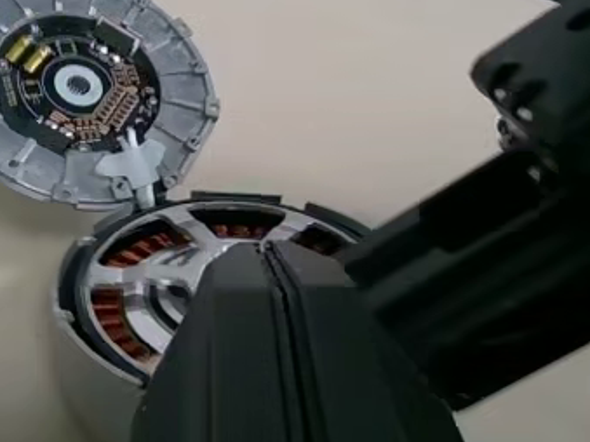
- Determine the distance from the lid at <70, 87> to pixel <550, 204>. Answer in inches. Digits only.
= 5.4
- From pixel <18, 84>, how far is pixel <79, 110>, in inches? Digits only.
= 0.7
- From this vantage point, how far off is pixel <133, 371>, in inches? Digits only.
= 5.5
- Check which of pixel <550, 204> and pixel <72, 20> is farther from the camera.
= pixel <72, 20>
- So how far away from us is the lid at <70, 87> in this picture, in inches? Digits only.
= 7.6
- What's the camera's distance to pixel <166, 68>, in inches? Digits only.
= 8.1
